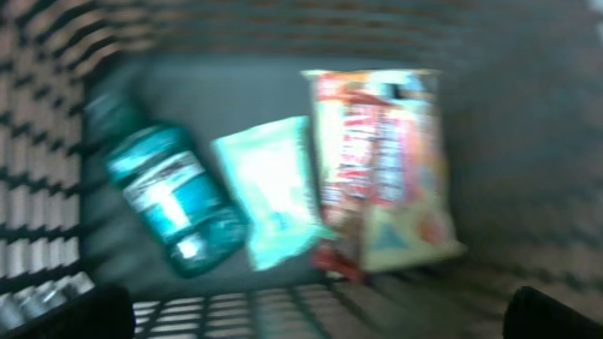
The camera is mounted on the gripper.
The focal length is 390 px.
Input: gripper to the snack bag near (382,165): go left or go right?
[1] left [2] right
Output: [2]
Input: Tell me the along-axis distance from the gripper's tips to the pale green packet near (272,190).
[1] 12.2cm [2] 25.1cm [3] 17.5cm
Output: [2]
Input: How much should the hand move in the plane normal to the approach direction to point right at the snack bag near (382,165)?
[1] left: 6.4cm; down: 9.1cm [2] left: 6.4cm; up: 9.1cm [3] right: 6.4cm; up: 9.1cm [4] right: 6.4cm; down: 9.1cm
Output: [4]
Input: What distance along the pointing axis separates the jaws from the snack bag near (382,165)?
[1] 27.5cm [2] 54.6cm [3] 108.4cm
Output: [1]
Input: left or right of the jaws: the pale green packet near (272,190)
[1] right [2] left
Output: [2]
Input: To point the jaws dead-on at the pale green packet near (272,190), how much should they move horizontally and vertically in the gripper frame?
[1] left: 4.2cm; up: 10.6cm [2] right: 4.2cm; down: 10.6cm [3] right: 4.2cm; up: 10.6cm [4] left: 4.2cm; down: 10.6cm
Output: [4]
